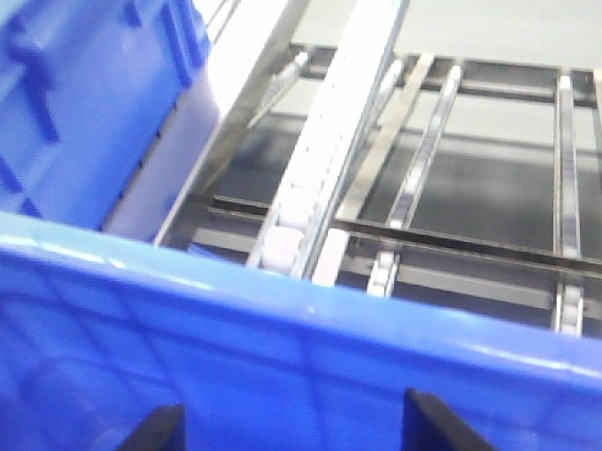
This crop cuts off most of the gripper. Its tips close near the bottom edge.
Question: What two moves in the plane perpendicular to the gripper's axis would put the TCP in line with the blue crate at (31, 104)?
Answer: You'd move 12.6 centimetres to the left and 4.8 centimetres up.

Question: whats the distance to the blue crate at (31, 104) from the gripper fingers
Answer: 25.3 centimetres away.

